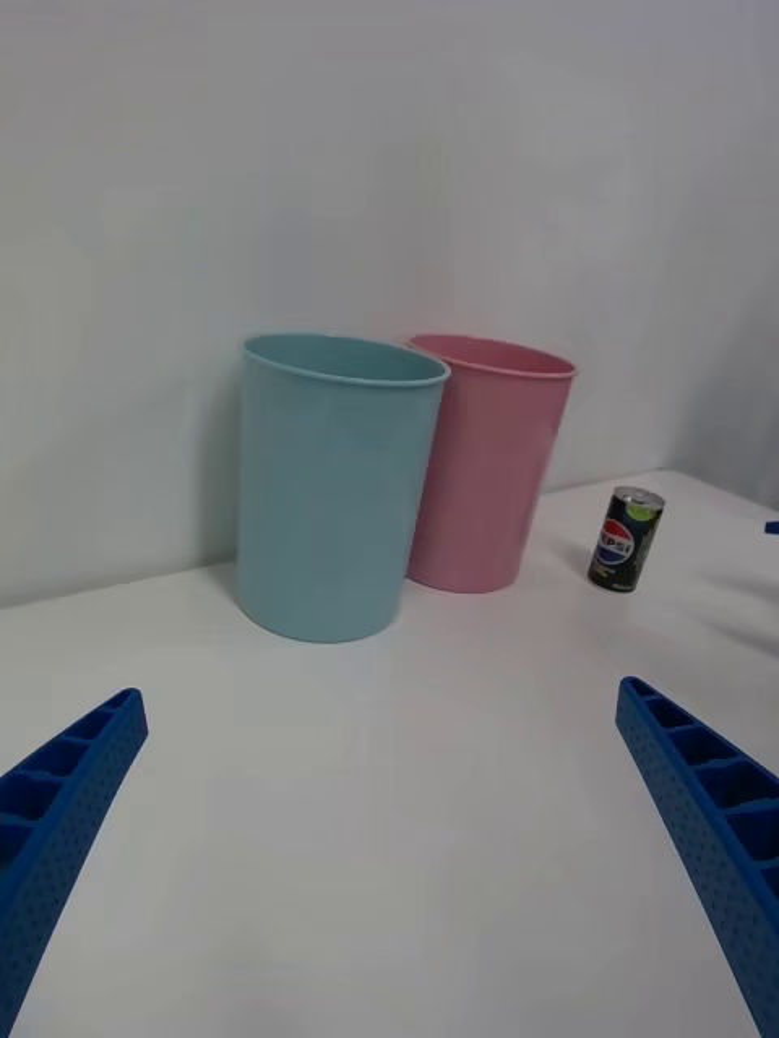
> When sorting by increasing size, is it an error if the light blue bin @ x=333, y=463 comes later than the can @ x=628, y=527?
no
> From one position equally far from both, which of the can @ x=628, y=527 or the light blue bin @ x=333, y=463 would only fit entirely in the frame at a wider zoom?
the light blue bin
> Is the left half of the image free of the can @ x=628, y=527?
yes
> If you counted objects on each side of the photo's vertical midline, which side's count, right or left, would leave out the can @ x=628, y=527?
left
